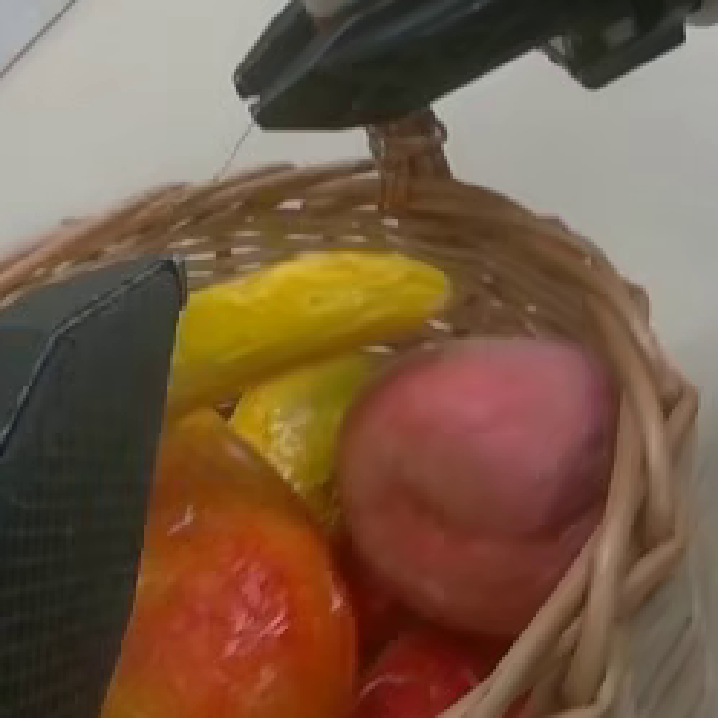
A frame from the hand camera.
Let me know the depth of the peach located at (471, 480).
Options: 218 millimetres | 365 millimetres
218 millimetres
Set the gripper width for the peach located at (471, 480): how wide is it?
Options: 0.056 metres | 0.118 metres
0.056 metres
